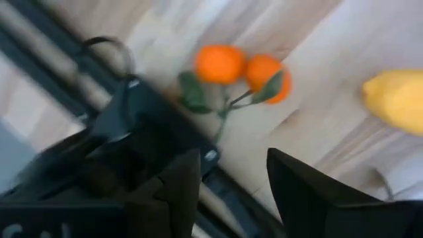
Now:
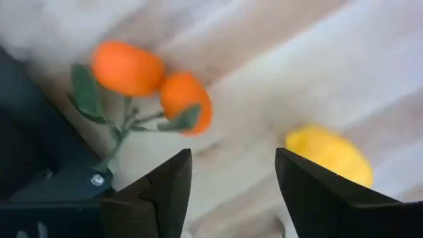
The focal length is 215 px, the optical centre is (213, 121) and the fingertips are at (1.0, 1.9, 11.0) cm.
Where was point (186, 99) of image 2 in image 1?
[267, 73]
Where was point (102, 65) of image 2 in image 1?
[203, 64]
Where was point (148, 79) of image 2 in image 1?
[235, 66]
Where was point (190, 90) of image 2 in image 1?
[269, 66]
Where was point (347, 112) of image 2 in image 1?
out of view
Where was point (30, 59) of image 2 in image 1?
[149, 79]
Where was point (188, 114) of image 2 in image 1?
[271, 83]
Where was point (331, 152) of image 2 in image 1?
[413, 86]
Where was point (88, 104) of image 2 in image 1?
[195, 100]
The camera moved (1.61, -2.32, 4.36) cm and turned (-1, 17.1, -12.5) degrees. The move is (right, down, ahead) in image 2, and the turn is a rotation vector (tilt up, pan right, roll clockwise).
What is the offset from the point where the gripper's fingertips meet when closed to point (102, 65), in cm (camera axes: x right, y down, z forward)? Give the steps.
Match in image 1: (203, 64)
Lens distortion: small
Corrected for the turn = (203, 64) rotated by (1, -17.1, 12.5) degrees = (150, 49)
Disparity in x = 150 - 102 = 48 px
Pixels from centre = 150 - 213 = -63 px
Depth = (focal length × move right - pixels from centre × move ahead) / disparity = (215 × 1.61 - (-63) × 4.36) / 48 = (346.15 - (-274.68)) / 48 = 620.83 / 48 = 12.9 cm
Right of the camera = (x - centre x) × depth / focal length = (102 - 213) × 12.9 / 215 = -6.7 cm
Down from the camera = (y - centre y) × depth / focal length = (65 - 121) × 12.9 / 215 = -3.4 cm
From the fingertips = (right, down, depth) - fingertips = (-6.7, -3.4, 12.9) - (1.0, 1.9, 11.0) = (-7.7, -5.3, 1.9) cm
If I closed now, would that point be between the fingertips? no
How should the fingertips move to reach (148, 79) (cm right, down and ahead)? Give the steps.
Match in image 1: (235, 66)
Lens distortion: small
Corrected for the turn = (235, 66) rotated by (1, -17.1, 12.5) degrees = (183, 61)
Disparity in x = 183 - 148 = 35 px
Pixels from centre = 183 - 213 = -30 px
Depth = (focal length × move right - pixels from centre × move ahead) / disparity = (215 × 1.61 - (-30) × 4.36) / 35 = (346.15 - (-130.8)) / 35 = 476.95 / 35 = 13.6 cm
Right of the camera = (x - centre x) × depth / focal length = (148 - 213) × 13.6 / 215 = -4.1 cm
Down from the camera = (y - centre y) × depth / focal length = (79 - 121) × 13.6 / 215 = -2.7 cm
From the fingertips = (right, down, depth) - fingertips = (-4.1, -2.7, 13.6) - (1.0, 1.9, 11.0) = (-5.1, -4.6, 2.6) cm
If I closed now, would that point be between the fingertips? no
